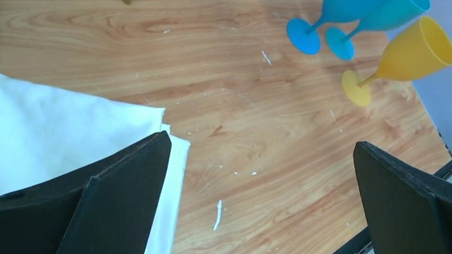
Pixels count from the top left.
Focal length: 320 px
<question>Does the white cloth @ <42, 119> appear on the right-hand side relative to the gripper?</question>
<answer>nope</answer>
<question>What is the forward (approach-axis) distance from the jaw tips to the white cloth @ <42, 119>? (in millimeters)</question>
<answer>Approx. 91 millimeters.</answer>
